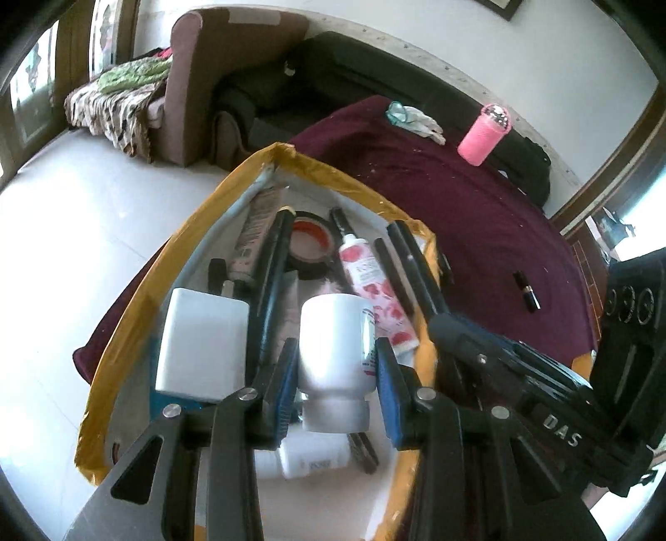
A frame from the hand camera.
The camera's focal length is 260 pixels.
Question: Does the white block at 200,346 lie farther from the camera than the brown sofa at 200,83? Reply YES or NO.
Answer: NO

Question: Could you work out the distance between the black lipstick at 528,291 and the rose-print tube at 375,291?
Answer: Close to 0.316 m.

Question: Please report the distance between the lens and the black lipstick at 528,291.
Answer: The camera is 0.329 m from the black lipstick at 528,291.

Question: how far away is the white bottle at 333,354 from the camera in this shot
Answer: The camera is 0.098 m from the white bottle at 333,354.

Question: If you measured from the camera, would the rose-print tube at 375,291 or the pink ribbed bottle at 483,133 be closer?
Answer: That's the rose-print tube.

